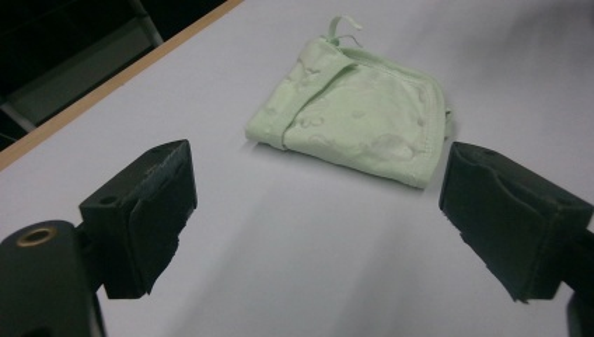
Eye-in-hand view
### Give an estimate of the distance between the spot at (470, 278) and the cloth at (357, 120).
11 centimeters

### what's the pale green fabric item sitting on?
It's lying on a white tabletop.

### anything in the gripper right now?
No, nothing is between the jaws.

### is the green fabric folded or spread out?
folded up

